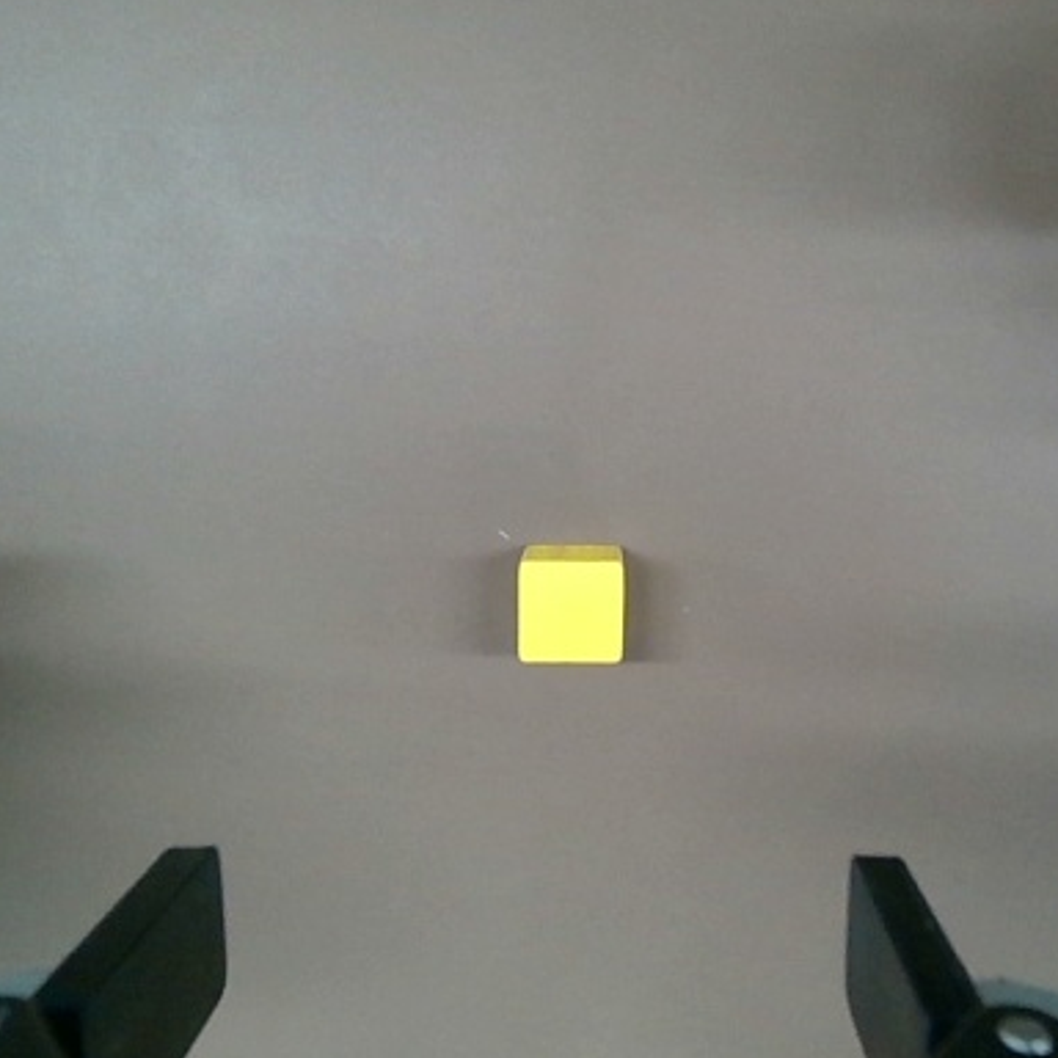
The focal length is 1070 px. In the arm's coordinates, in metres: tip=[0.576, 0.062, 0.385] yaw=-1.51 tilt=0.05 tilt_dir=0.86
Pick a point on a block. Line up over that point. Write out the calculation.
Block: at (571, 604)
Going straight down, the gripper lands at: (611, 559)
Gap right in the picture ≈ -0.018 m
Gap up in the picture ≈ -0.021 m
Picture right, in the arm's axes = (cos(yaw), sin(yaw)) = (cos(-1.51), sin(-1.51)) = (0.061, -0.998)
Picture up, in the arm's axes = (-sin(yaw), cos(yaw)) = (0.998, 0.061)
Move = gap right × picture right + gap up × picture up = -0.018 × (0.061, -0.998) + (-0.021) × (0.998, 0.061) = (-0.022, 0.017) m
New position = tip + move = (0.576, 0.062) + (-0.022, 0.017) = (0.554, 0.079) m
Distance to move = √((-0.022)² + 0.017²) = 0.028 m
Lined up already (within 0.02 m)? 0.028 ≥ 0.02, so no
